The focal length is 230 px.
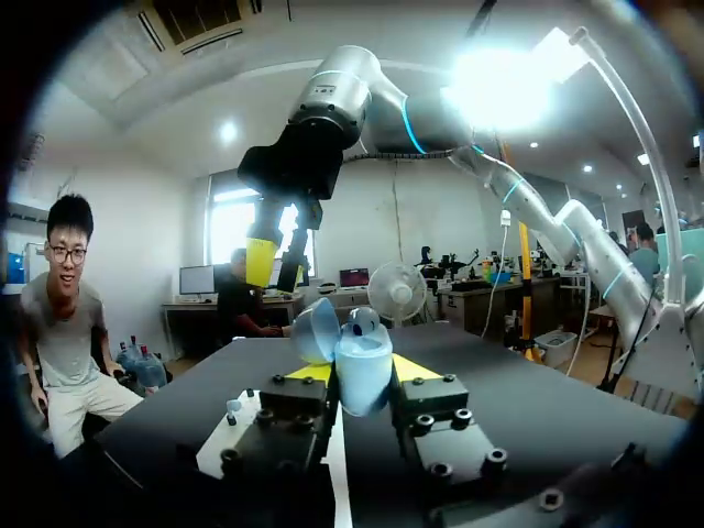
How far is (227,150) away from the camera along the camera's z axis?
2217 mm

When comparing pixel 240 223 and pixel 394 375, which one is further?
pixel 240 223

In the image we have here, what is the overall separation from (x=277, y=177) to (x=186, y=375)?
0.429 m

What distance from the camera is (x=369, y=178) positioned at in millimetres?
2845

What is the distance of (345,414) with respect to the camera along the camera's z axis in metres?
0.256

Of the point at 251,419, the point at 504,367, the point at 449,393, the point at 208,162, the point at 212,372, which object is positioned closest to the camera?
the point at 449,393

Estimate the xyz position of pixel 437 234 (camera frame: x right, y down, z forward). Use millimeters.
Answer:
(965, -440, 2857)

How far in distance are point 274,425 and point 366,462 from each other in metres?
0.168

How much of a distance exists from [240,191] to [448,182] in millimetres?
2887

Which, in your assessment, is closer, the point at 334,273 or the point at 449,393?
the point at 449,393

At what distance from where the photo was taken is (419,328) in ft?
2.219

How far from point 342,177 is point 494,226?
7.262 feet

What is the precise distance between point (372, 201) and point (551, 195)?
321.9 centimetres

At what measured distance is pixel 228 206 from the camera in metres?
2.791

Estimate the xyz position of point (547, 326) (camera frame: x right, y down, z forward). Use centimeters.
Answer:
(166.4, 51.5, 154.6)

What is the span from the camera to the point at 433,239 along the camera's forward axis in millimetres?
2854

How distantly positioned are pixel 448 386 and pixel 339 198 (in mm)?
2921

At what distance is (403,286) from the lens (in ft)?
3.727

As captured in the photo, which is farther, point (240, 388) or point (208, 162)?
point (208, 162)

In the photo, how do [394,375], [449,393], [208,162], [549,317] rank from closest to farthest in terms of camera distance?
[449,393]
[394,375]
[549,317]
[208,162]

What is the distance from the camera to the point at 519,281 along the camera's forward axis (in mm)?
1712

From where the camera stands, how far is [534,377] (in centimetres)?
25.1

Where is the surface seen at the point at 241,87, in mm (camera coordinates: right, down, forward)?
(-1094, -1644, 1392)
